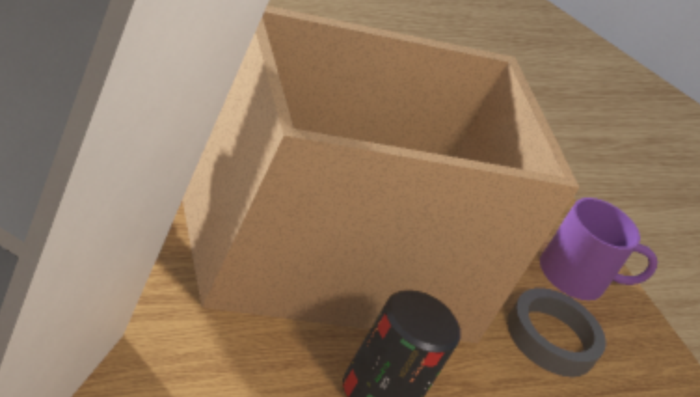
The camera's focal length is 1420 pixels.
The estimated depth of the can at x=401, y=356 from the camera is 1.3 meters.
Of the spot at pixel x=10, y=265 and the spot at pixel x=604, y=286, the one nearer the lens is the spot at pixel x=10, y=265.
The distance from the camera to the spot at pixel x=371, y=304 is 1.4 meters.
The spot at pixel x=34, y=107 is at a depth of 0.9 meters.
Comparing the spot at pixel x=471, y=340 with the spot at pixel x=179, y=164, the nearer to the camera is the spot at pixel x=179, y=164.
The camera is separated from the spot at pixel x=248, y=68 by 1.3 meters.
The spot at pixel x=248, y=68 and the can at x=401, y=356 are 0.3 meters apart.
